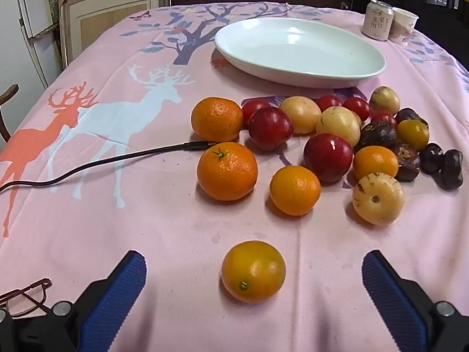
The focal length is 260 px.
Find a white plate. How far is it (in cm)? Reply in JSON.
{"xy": [310, 54], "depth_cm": 37.9}
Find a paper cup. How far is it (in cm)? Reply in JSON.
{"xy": [403, 19], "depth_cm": 44.9}
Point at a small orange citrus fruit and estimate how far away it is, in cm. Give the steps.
Position in the image: (227, 170)
Edge pixels: (196, 171), (257, 171)
Span in the image = 257 - 196 = 61 px
Actual span ≈ 4.4 cm
Depth = focal length · actual span / span in the image = 260 · 4.4 / 61 = 18.8 cm
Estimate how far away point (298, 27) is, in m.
0.43
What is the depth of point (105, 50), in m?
0.39
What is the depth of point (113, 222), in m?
0.18
